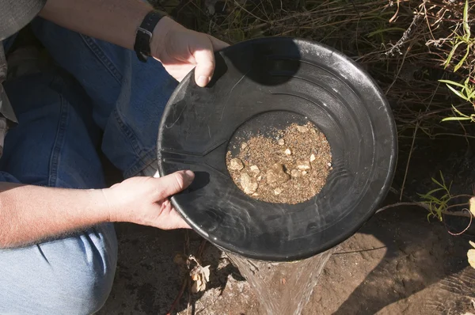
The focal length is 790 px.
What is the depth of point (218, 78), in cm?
110.9
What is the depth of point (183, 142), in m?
1.088
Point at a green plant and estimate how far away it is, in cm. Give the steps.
Location: (438, 201)
Endpoints: (428, 219), (441, 172)
Size in the image = √((441 - 428)² + (219 - 172)²) = 49 px
True size ≈ 7.5 cm
Distance from the camera = focal length · true size / size in the image = 790 · 7.5 / 49 = 120.9 cm
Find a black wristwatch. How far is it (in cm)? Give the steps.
Location: (146, 34)
Endpoints: (138, 59), (154, 9)
Size in the image = √((154 - 138)² + (59 - 9)²) = 52 px
True size ≈ 7.5 cm
Distance from the camera = focal length · true size / size in the image = 790 · 7.5 / 52 = 113.9 cm
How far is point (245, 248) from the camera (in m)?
1.000
